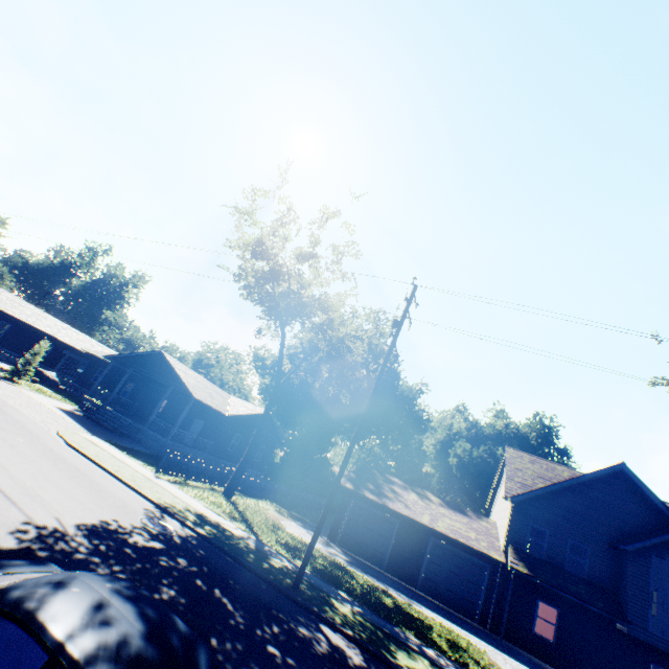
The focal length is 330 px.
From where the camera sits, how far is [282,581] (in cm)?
1056

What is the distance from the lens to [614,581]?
17.8 m

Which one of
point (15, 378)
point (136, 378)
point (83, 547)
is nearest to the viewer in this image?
point (83, 547)

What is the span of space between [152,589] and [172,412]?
26.4 metres

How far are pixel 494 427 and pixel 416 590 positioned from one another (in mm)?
46038

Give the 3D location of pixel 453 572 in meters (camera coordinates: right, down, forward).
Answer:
(7.04, 14.12, 19.86)

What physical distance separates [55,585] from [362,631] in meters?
9.74

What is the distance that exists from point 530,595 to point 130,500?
68.9 feet

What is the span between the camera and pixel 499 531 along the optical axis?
22.3 meters

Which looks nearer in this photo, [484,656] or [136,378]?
[484,656]

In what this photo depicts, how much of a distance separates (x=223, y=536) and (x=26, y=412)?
13.1 meters

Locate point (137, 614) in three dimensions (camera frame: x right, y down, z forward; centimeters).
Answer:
(-183, 260, 311)

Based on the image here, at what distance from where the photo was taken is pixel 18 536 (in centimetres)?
655

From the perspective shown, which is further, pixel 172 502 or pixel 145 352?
pixel 145 352

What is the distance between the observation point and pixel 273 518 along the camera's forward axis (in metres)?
20.4

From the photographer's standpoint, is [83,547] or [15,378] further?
[15,378]

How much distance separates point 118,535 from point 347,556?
15.2 m

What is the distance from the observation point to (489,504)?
96.0 ft

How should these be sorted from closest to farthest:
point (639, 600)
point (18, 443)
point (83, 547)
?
point (83, 547) → point (18, 443) → point (639, 600)

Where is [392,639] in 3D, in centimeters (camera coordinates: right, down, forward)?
(177, 928, 1019)

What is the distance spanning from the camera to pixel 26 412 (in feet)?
56.0

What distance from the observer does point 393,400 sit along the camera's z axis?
52.3 meters

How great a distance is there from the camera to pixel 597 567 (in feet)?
60.0
